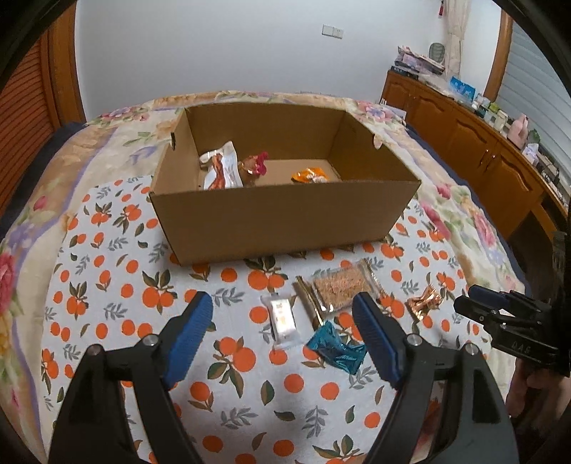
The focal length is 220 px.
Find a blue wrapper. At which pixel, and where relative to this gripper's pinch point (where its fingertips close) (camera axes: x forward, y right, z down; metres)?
(337, 352), offset (0.072, 0.057, 0.086)

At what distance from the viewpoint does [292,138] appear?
1.316 ft

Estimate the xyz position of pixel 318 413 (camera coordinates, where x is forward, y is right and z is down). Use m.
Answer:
(0.171, 0.036, 0.182)

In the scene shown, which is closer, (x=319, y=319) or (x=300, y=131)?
(x=319, y=319)

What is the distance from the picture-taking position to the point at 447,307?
0.865 ft

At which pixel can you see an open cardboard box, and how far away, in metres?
(286, 217), 0.227 metres

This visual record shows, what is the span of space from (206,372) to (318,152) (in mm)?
435

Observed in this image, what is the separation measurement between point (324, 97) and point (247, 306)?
0.94 metres

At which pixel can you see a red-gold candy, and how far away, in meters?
(255, 166), 0.329 meters

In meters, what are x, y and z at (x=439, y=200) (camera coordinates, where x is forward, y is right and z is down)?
(0.479, 0.423, -0.100)

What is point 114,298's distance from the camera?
0.21 m

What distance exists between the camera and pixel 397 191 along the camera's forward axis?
9.32 inches

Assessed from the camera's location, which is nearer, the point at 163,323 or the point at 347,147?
the point at 163,323

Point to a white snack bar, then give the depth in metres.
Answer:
(282, 321), 0.220 metres

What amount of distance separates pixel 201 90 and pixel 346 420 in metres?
1.84

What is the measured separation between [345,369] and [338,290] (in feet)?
0.31

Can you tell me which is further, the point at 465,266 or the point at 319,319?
the point at 465,266

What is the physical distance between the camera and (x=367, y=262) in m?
0.28

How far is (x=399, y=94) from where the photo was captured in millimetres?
1350

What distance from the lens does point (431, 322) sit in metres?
0.25

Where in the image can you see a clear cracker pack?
(341,287)

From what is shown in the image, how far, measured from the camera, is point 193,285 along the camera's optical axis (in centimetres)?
24.6

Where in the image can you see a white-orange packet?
(221,167)
